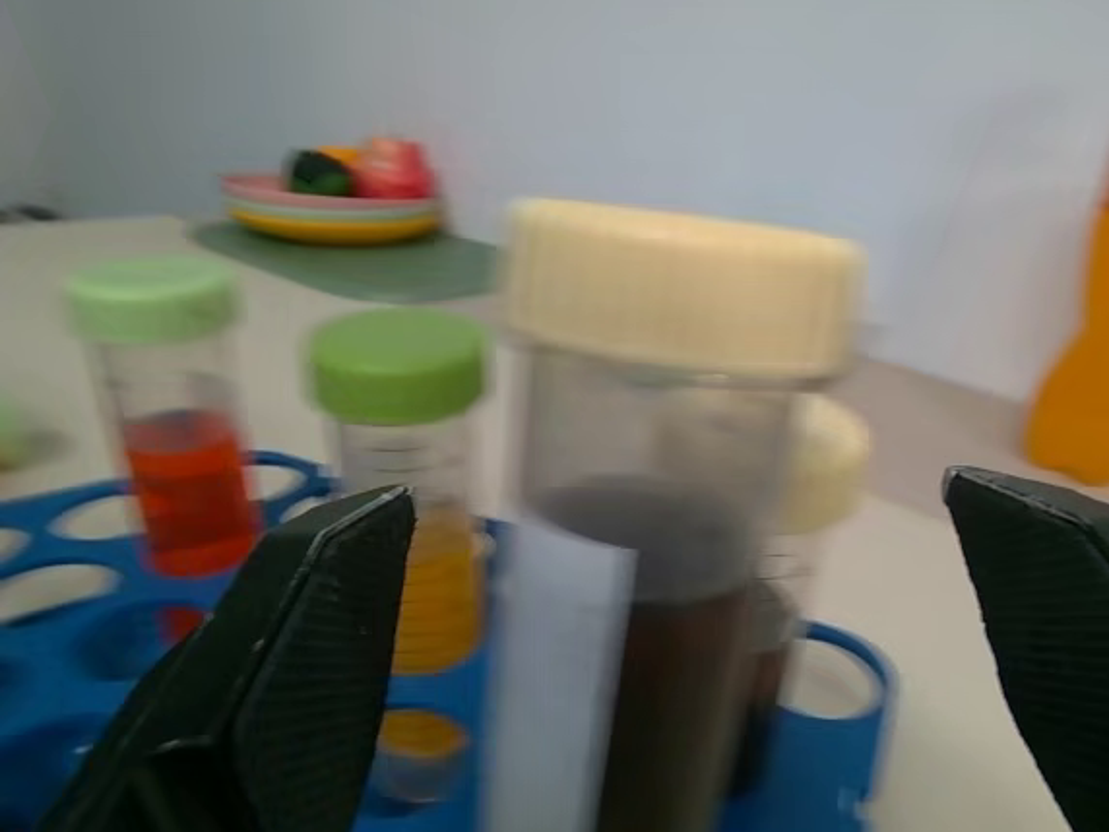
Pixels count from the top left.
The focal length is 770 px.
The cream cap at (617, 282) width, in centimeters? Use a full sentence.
Width-wise, the cream cap at (617, 282) comes in at 1.5 centimeters.

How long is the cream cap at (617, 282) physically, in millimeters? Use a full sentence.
A ruler laid along the cream cap at (617, 282) would read about 37 millimeters.

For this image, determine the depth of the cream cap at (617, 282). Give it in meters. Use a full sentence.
Seen from the camera, the cream cap at (617, 282) lies at a depth of 0.073 meters.

